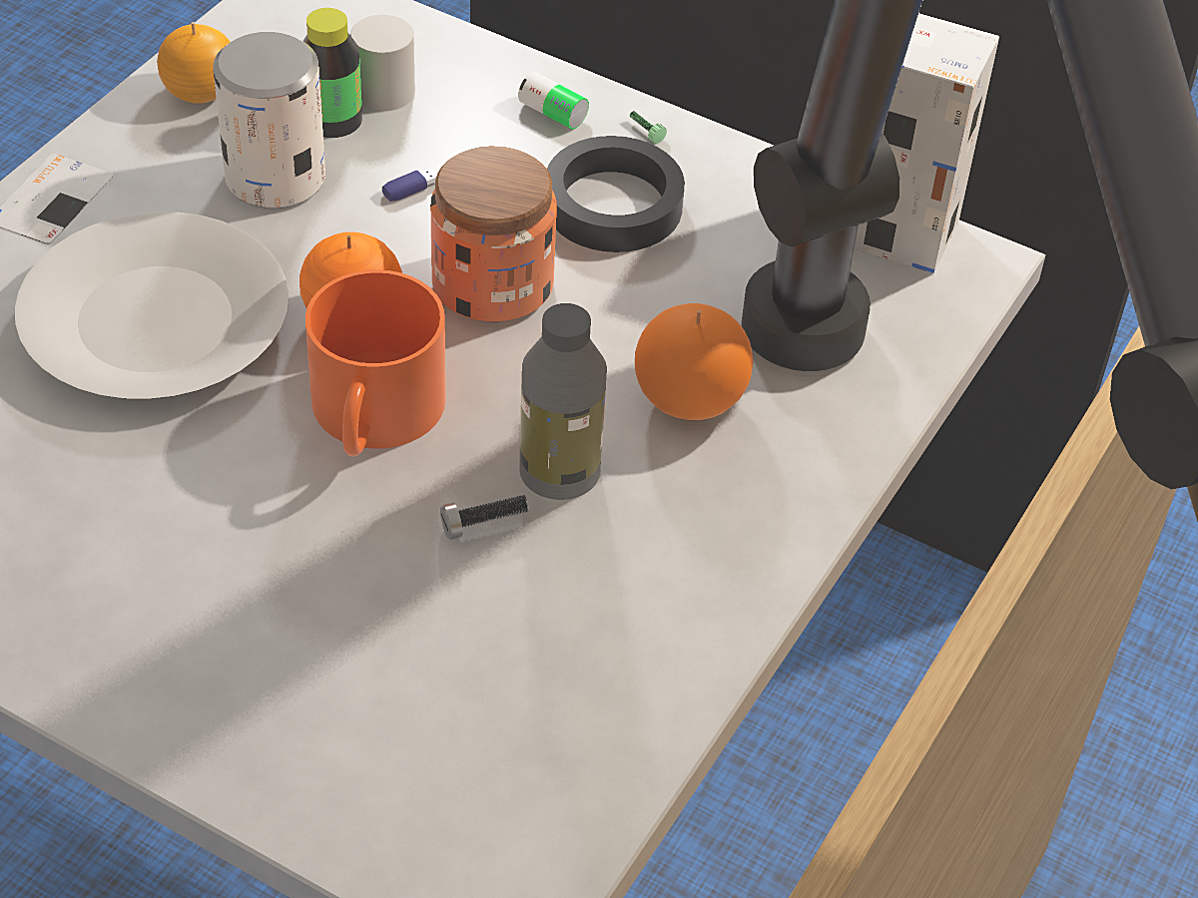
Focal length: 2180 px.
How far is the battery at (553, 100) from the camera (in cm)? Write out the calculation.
Actual span ≈ 5.6 cm
Edges: (521, 83), (585, 117)
Span in the image = √((585 - 521)² + (117 - 83)²) = 72 px
Depth = focal length × actual span / span in the image = 2180 × 5.6 / 72 = 169.6 cm
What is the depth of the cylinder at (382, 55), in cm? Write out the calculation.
Actual span ≈ 7.2 cm
Edges: (381, 15), (384, 110)
Span in the image = √((384 - 381)² + (110 - 15)²) = 95 px
Depth = focal length × actual span / span in the image = 2180 × 7.2 / 95 = 165.2 cm
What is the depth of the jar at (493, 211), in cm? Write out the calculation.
Actual span ≈ 12.0 cm
Edges: (493, 146), (493, 320)
Span in the image = 320 - 146 = 174 px
Depth = focal length × actual span / span in the image = 2180 × 12.0 / 174 = 150.3 cm
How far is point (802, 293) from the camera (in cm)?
147.8
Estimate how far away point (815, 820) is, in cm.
210.3
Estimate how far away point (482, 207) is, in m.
1.466
